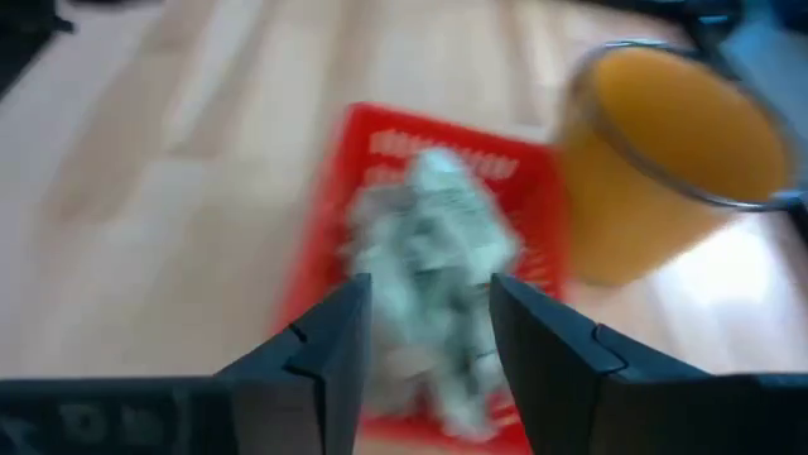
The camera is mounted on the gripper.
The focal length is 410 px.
Suppose you drive the end effector forward by 8 in. Would you still come up short of the red basket near [385, 133]?
[A] Yes
[B] No
B
how far sideways is the red basket near [385, 133] from the tool tip
Give it in inches.
0.7 in left.
